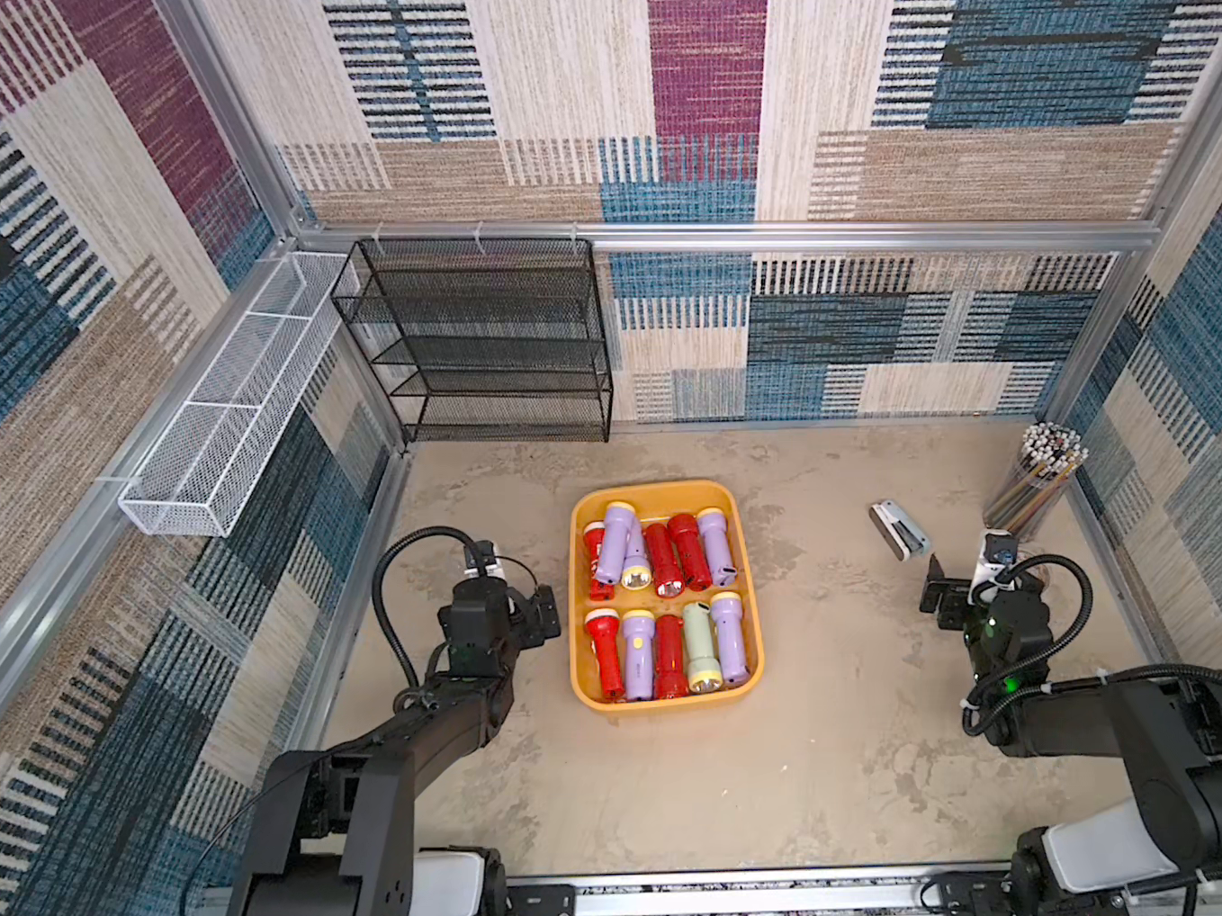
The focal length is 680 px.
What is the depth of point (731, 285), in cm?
105.3
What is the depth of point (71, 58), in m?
0.623
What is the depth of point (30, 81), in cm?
58.4
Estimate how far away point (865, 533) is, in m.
1.084
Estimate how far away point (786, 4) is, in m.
0.752
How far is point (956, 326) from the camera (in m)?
1.119
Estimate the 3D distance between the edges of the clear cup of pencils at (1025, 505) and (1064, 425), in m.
0.122
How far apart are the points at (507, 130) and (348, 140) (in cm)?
20.5
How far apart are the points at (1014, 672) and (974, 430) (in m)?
0.637
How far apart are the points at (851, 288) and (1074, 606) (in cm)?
57.9
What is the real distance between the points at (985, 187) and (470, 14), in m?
0.676
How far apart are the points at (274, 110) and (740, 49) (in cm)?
57.1
